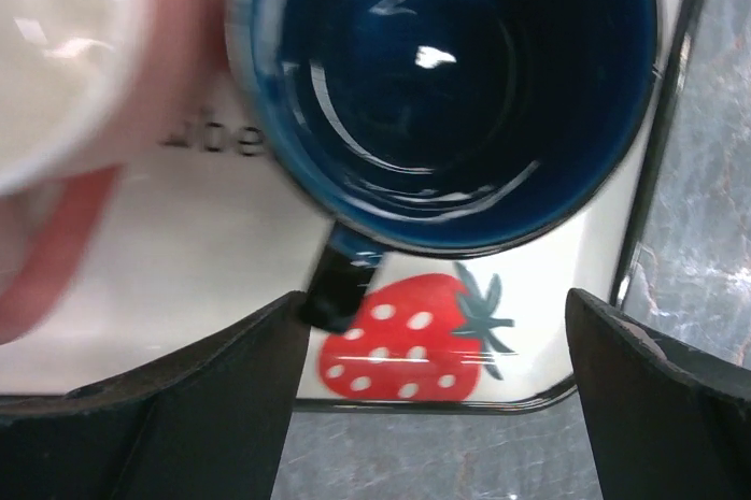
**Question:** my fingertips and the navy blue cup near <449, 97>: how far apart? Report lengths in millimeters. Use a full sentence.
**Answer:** The straight-line distance between the gripper tips and the navy blue cup near <449, 97> is 73 mm.

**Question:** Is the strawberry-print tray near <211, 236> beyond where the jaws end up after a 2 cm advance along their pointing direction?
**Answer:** Yep

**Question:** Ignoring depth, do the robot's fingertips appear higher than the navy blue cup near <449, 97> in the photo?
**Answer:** Nope.

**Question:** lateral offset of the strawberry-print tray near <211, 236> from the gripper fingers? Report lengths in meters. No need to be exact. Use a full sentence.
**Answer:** The side offset from the fingertips to the strawberry-print tray near <211, 236> works out to 0.09 m left.

